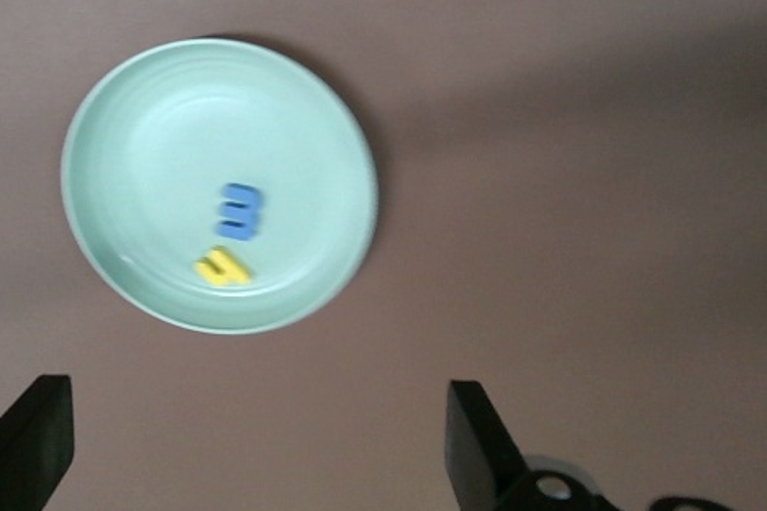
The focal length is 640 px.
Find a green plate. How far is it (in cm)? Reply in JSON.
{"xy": [195, 117], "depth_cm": 40.6}
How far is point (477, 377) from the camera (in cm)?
45.7
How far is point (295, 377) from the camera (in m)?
0.471
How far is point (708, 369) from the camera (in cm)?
43.8
